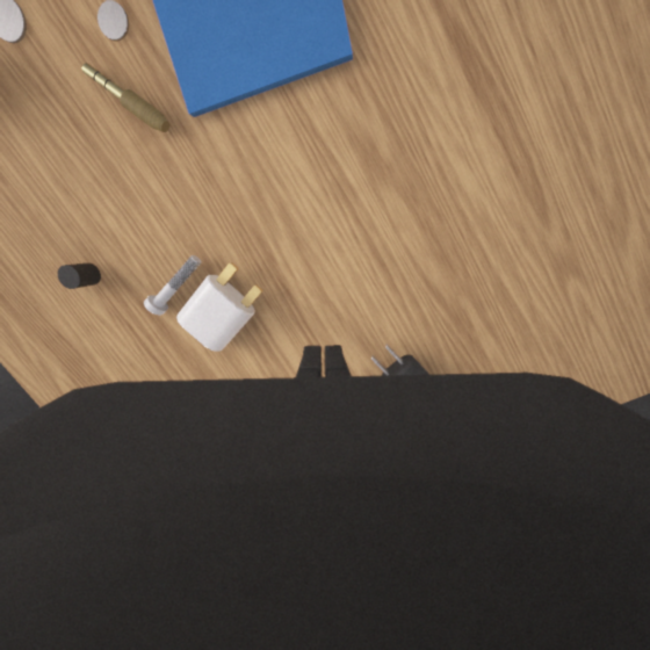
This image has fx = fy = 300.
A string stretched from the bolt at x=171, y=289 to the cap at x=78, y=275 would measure 6 centimeters.
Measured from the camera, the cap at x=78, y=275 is 21 centimeters away.
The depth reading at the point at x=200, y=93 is 18 centimeters.
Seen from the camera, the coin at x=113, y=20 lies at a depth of 18 centimeters.
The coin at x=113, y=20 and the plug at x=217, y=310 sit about 18 centimeters from each other.
